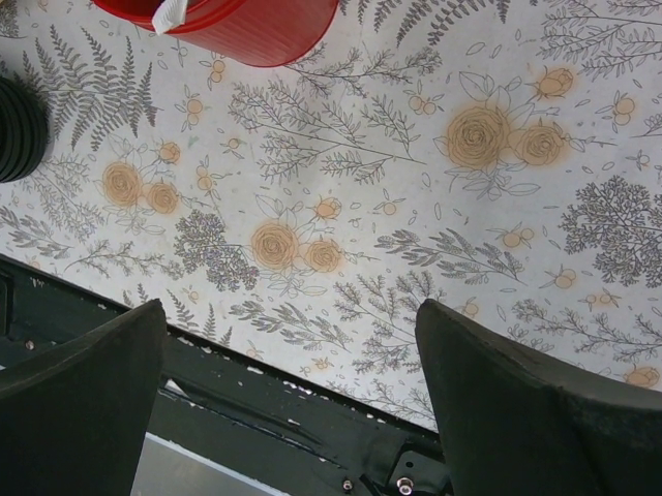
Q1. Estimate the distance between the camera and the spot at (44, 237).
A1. 16.1 inches.

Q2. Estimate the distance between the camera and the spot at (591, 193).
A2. 12.5 inches.

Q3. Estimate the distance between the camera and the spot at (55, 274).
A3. 16.4 inches.

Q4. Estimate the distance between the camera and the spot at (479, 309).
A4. 13.8 inches.

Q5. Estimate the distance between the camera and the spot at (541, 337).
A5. 13.7 inches.

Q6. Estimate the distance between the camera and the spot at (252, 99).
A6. 13.4 inches.

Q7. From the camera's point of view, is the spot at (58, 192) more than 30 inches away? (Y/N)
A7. N.

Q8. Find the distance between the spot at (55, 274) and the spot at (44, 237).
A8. 1.5 inches.

